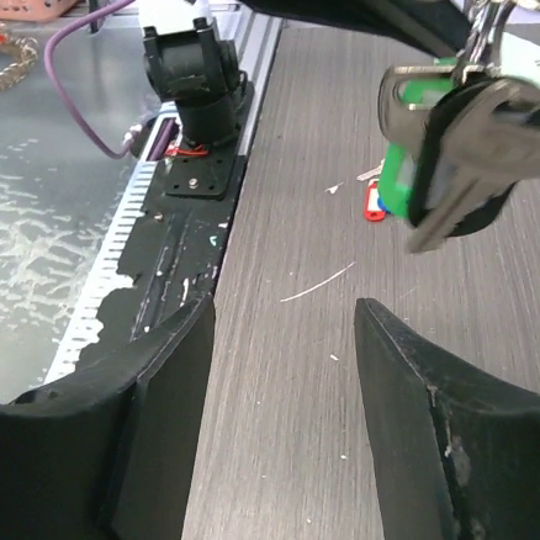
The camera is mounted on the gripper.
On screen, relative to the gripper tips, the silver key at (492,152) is higher.
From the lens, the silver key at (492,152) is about 95 mm away.
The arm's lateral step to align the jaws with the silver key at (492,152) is 42 mm right.
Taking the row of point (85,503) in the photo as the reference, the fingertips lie above it.
